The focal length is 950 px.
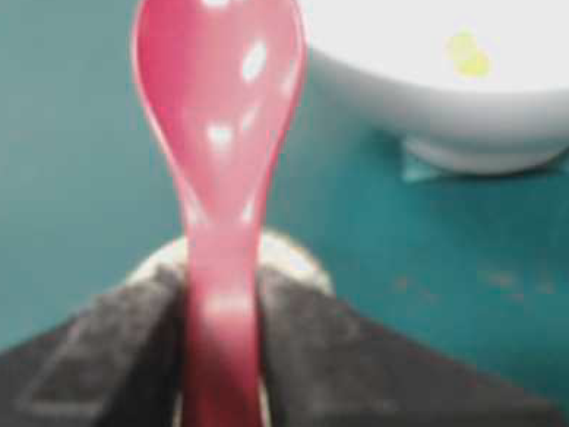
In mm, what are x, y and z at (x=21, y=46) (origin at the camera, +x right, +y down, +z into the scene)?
(-115, -73, 413)

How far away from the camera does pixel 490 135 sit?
27.7 centimetres

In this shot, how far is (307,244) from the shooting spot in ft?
1.030

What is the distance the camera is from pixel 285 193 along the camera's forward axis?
333 mm

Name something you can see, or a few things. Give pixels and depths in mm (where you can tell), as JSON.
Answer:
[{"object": "bowl", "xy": [476, 116], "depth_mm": 267}, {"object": "spoon", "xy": [218, 57]}]

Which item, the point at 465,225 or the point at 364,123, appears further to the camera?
the point at 364,123

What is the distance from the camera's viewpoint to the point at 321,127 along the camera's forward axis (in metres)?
0.355

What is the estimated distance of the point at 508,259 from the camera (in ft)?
0.993

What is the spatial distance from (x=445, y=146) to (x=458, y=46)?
0.193 feet

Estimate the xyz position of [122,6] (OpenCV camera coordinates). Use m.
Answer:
(-0.073, -0.093, 0.427)

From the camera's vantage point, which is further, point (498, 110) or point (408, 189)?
point (408, 189)

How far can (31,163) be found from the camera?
35.6 centimetres

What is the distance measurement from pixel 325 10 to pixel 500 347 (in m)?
0.134

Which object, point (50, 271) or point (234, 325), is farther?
point (50, 271)

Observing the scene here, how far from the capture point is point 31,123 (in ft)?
1.224

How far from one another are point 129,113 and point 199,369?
23.4 cm

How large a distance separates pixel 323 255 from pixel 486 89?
0.268 feet

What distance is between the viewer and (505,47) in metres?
0.361
